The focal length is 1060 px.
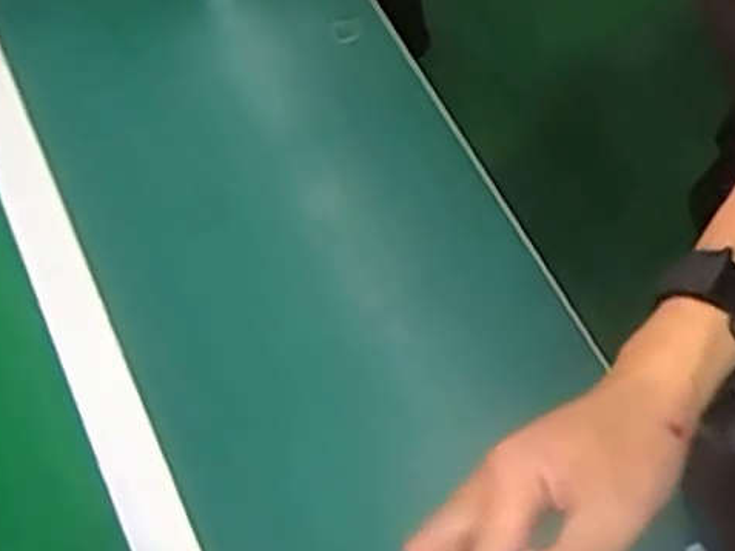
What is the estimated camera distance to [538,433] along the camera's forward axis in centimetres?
39.8

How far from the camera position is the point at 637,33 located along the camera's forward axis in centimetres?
182.0

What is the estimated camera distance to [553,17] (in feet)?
6.486

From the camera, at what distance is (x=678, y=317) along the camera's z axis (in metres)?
0.426

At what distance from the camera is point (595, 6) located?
6.510 ft

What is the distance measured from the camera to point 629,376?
0.407 m
